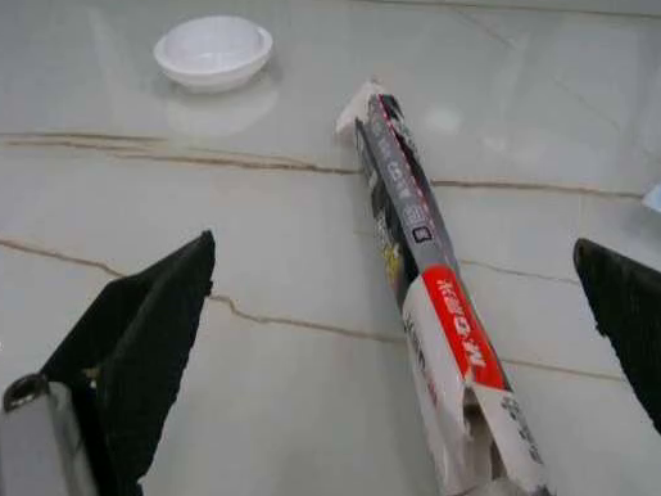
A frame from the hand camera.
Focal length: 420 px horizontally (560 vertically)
Find the distance between the white disc at (214,53) and the camera. (Unit: inches)
=> 14.7 in.
Could you figure out which of point (252,148) and the long thin wrapper at (437,321) is farther away?
=> Point (252,148).
For this image, determine the depth of point (295,12). (Unit: inches)
=> 18.0 in.
is point (338,172) nearer to camera compared to point (267,97)
=> Yes.
Please report the distance between the lens and point (109,17). (Unit: inches)
=> 18.6 in.
From the camera's viewpoint, is point (288,35) closer in than point (342,483)?
=> No.
